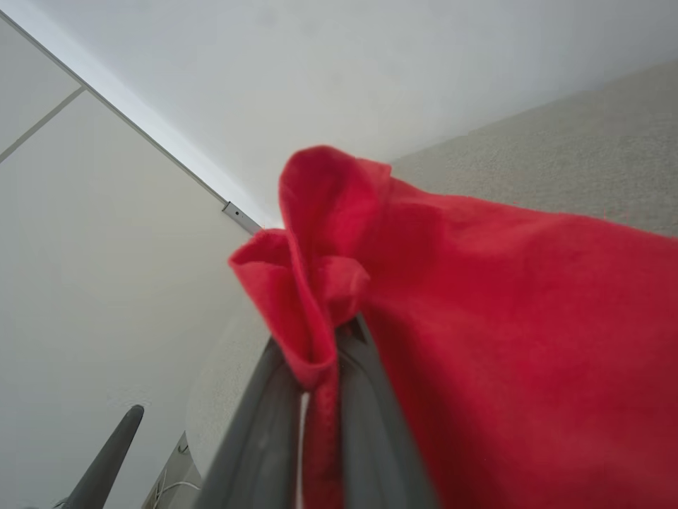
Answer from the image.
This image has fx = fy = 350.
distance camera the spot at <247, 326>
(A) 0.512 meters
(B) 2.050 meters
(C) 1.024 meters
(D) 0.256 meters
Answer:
(A)
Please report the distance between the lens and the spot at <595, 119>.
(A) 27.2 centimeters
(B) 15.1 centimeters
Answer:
(A)
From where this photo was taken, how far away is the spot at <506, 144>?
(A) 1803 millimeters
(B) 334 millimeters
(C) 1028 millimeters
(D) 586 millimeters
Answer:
(B)
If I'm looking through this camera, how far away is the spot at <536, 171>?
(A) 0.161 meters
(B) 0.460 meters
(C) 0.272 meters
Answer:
(C)
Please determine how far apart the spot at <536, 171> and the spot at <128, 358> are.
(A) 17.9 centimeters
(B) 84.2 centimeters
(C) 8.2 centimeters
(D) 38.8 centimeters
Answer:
(B)
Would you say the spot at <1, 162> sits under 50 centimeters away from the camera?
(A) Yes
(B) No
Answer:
(B)
